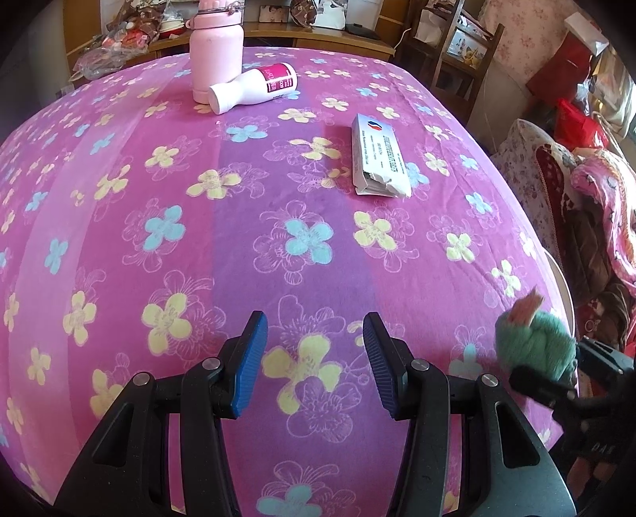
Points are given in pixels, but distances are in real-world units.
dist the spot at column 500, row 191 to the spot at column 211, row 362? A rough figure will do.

39 centimetres

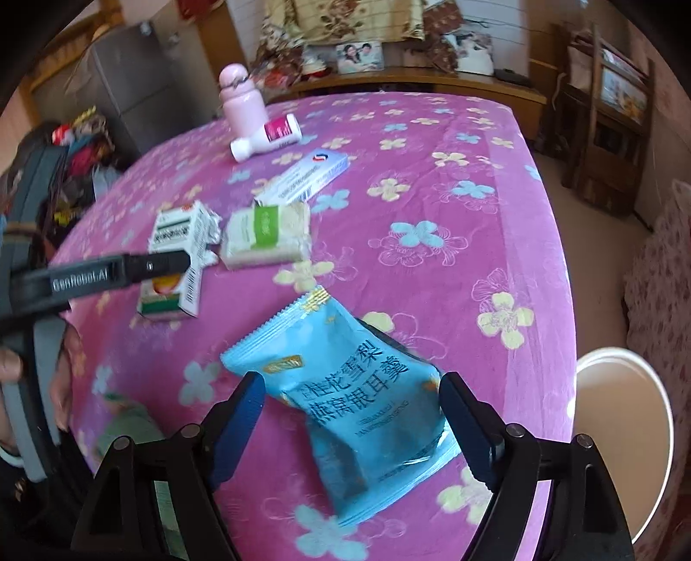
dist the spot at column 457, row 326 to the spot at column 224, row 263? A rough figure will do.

18 centimetres

